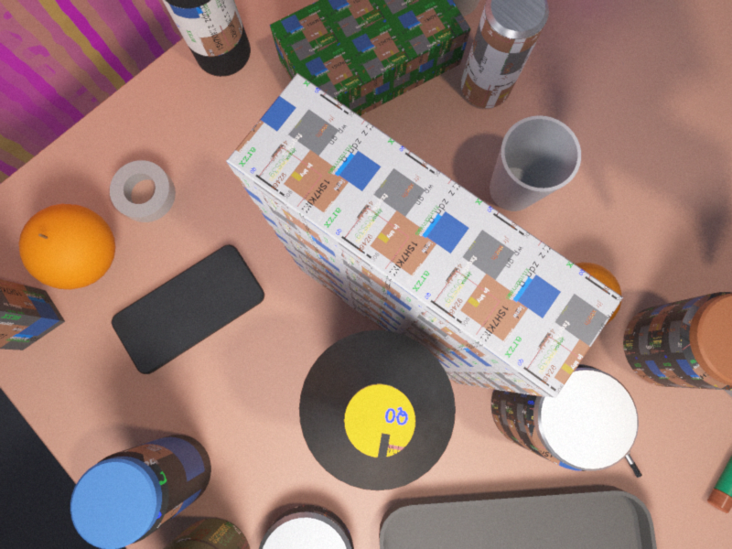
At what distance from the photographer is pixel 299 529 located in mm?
494

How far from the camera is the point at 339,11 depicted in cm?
54.3

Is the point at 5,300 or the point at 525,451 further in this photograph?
the point at 525,451

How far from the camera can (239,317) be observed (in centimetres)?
56.0

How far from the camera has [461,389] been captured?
54.7 centimetres

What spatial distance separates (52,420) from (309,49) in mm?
431

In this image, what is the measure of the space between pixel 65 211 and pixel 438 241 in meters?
0.393

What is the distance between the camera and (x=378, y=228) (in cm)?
26.8

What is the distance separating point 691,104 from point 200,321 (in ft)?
1.810

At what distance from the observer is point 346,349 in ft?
1.015

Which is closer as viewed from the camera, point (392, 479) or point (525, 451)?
point (392, 479)

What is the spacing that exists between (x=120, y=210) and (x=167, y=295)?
9.6 cm

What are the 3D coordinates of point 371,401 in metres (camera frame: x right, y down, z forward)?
(0.003, 0.054, 0.242)

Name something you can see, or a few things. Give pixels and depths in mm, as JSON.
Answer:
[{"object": "bottle", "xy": [377, 410], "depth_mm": 241}, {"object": "can", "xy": [501, 48], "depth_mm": 485}, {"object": "cup", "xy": [533, 162], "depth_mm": 558}]

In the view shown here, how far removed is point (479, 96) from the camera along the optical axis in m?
0.572

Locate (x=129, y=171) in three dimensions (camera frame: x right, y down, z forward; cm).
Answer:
(-23.6, -10.3, 56.6)

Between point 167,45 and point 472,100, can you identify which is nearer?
point 472,100

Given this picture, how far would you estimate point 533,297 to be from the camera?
0.262 m
